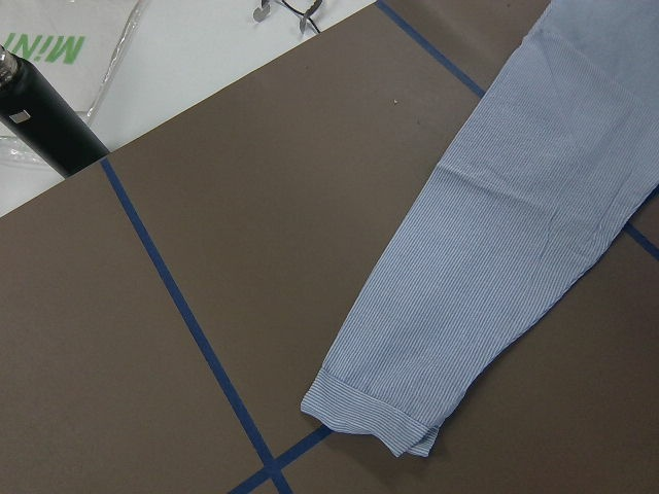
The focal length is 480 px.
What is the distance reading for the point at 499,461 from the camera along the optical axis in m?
0.394

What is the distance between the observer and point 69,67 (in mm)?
775

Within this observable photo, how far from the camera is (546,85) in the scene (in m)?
0.538

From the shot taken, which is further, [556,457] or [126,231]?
[126,231]

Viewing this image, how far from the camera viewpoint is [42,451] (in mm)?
436

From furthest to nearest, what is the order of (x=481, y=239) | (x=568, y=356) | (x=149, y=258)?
(x=149, y=258) → (x=481, y=239) → (x=568, y=356)

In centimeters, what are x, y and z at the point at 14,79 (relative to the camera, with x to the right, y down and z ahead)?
(-33.6, -18.2, 50.8)

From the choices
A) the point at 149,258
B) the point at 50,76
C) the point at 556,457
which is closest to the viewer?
the point at 556,457

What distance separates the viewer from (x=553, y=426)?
400 millimetres

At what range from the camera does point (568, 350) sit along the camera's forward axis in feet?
1.389

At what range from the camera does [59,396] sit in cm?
45.5

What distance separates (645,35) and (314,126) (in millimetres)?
399

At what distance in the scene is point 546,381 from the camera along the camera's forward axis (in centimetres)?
41.5

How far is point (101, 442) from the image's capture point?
43.4cm

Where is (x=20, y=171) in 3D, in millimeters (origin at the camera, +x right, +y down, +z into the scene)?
(-448, -114, 689)

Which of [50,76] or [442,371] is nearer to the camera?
[442,371]

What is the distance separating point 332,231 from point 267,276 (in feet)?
0.266

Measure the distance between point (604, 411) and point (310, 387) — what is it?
25.1 centimetres

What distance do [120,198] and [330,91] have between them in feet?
0.890

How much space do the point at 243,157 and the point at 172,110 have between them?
246mm

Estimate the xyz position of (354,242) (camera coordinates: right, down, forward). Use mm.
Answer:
(25, -8, 488)

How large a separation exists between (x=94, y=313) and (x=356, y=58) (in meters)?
0.417

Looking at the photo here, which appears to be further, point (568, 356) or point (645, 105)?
point (645, 105)
